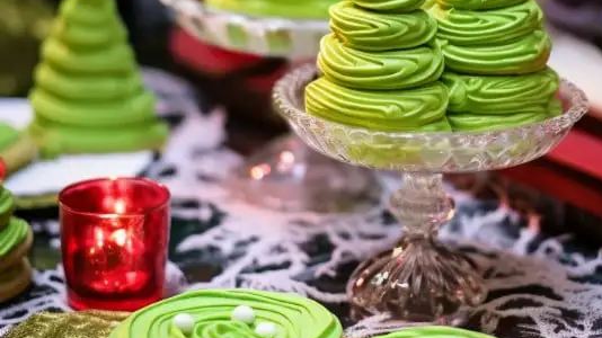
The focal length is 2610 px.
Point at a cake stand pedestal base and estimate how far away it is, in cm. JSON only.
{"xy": [418, 263], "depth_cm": 131.8}
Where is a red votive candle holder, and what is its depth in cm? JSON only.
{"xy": [114, 242], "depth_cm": 128.0}
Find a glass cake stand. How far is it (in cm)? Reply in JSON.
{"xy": [422, 197], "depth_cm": 130.3}
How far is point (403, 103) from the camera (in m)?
1.230
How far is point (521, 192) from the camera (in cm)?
144.3
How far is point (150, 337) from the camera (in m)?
1.189
